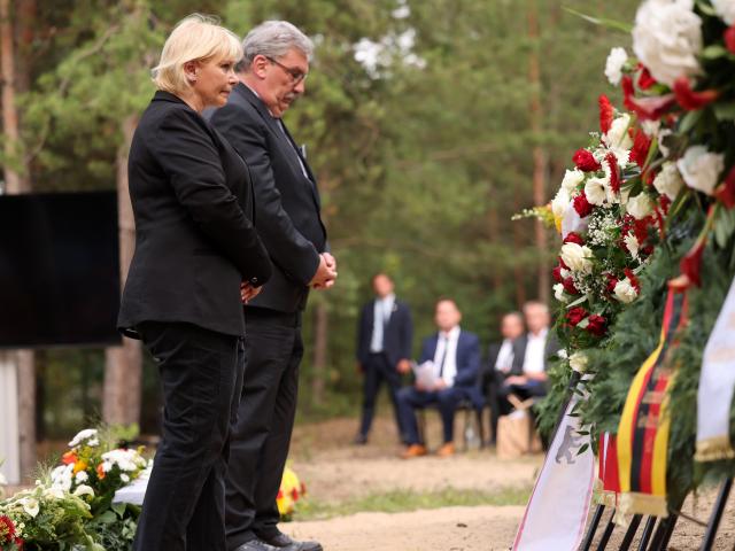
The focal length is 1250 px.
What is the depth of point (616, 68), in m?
3.76
